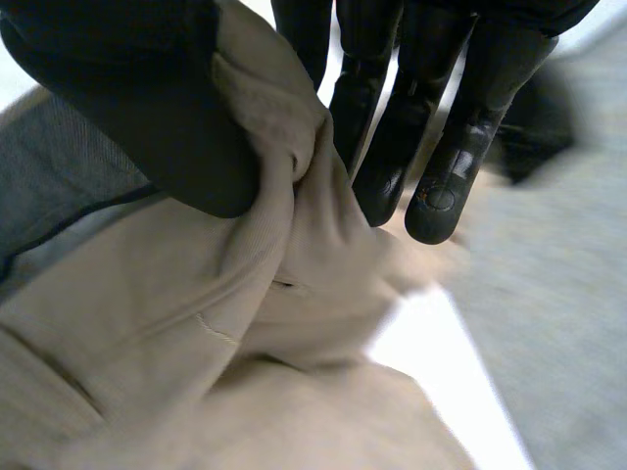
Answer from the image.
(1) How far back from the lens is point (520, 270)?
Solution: about 711 millimeters
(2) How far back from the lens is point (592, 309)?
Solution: about 615 millimeters
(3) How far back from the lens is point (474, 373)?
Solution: about 624 millimeters
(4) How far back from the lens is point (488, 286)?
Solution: about 743 millimeters
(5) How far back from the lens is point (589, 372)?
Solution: about 590 millimeters
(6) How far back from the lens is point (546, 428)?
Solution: about 604 millimeters
